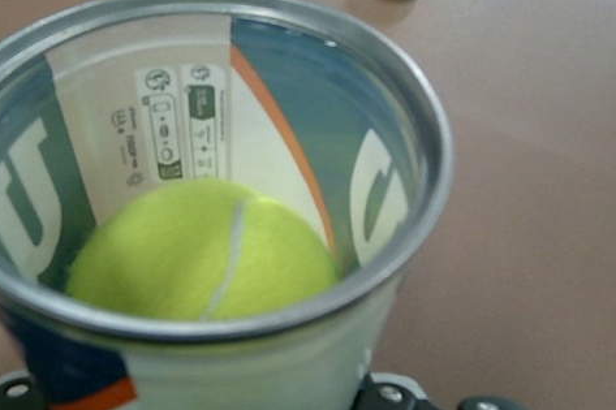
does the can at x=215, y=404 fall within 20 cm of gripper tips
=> Yep.
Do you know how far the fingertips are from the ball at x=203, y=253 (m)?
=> 0.04
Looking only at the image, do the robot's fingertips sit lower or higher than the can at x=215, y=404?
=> Higher.
